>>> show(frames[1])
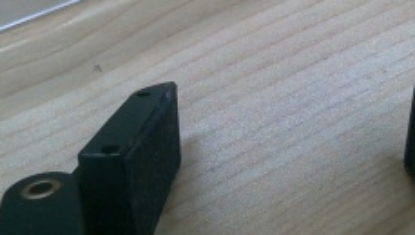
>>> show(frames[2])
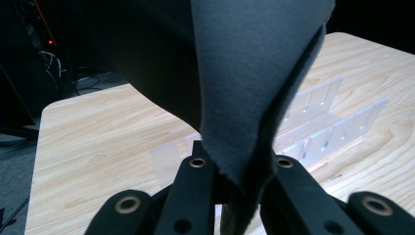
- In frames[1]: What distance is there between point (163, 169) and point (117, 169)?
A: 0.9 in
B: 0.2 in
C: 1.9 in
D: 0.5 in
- A: 0.9 in
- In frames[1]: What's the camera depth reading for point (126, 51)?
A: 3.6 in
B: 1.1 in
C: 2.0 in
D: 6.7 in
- D: 6.7 in
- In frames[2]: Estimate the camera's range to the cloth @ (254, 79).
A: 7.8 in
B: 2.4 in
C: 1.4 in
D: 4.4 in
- B: 2.4 in
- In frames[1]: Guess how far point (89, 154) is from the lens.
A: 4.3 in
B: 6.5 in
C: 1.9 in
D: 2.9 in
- D: 2.9 in
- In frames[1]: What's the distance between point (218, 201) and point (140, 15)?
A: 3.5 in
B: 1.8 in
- A: 3.5 in
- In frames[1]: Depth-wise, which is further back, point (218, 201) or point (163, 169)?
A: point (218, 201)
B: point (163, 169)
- A: point (218, 201)
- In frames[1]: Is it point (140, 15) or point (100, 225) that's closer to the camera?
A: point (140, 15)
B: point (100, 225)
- B: point (100, 225)
